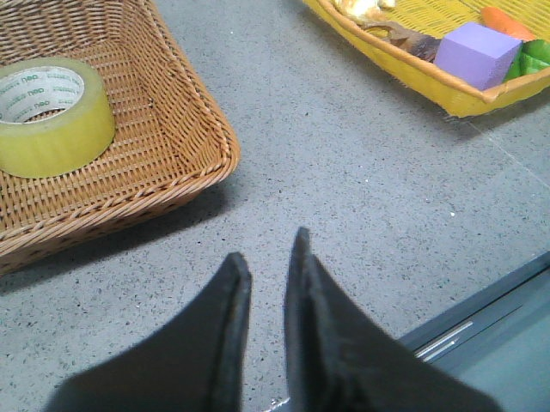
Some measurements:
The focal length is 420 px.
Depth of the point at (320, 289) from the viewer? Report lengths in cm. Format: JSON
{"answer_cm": 9}
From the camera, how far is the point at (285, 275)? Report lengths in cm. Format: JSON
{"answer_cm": 33}
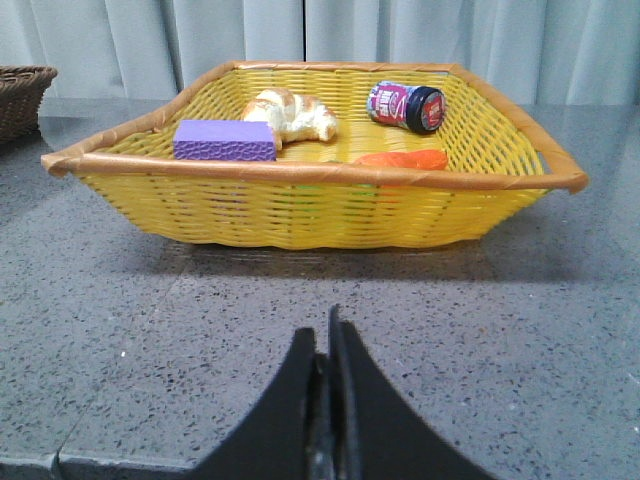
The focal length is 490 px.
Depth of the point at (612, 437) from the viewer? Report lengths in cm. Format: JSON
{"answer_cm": 20}
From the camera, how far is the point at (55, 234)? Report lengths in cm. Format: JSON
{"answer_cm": 36}
